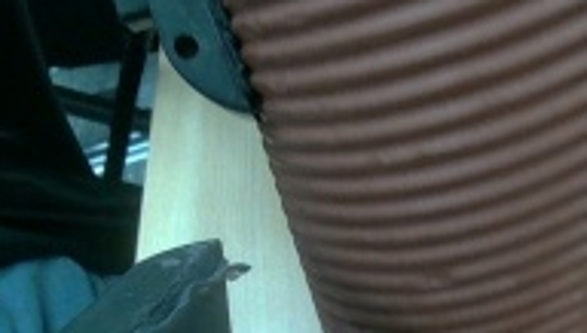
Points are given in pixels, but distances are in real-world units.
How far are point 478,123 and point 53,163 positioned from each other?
1.231 feet

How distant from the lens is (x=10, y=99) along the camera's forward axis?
1.292 feet

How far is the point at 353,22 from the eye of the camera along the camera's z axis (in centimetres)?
8.1

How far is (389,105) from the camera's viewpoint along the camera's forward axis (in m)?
0.083

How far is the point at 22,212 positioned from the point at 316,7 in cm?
26.0

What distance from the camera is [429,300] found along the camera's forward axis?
9.8cm

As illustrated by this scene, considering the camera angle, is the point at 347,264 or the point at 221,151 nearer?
the point at 347,264

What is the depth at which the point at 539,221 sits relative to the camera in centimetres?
8.7

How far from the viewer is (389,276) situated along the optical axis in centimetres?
9.9

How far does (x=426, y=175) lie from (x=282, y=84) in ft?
0.075

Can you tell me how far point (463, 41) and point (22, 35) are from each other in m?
0.350

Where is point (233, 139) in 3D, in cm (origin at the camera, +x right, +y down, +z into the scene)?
(-2.4, -1.1, 30.4)

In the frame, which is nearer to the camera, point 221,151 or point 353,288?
point 353,288

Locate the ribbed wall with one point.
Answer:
(460, 151)

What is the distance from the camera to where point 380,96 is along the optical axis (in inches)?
3.29

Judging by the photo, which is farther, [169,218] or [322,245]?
[169,218]

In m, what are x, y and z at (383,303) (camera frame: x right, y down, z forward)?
(0.014, 0.022, 0.103)

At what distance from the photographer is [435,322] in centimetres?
10.0
